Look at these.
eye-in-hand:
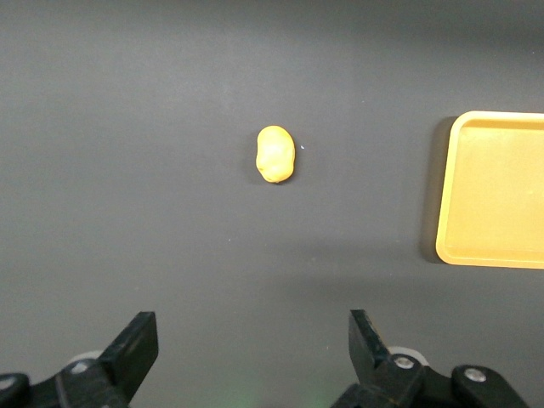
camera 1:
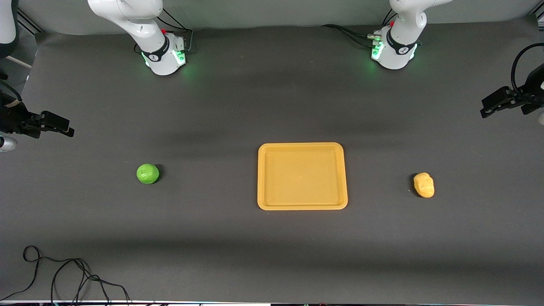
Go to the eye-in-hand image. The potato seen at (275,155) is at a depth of 53.5 cm.
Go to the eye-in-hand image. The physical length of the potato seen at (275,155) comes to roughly 9.4 cm.
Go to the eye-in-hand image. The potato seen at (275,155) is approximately 6.5 cm in width.
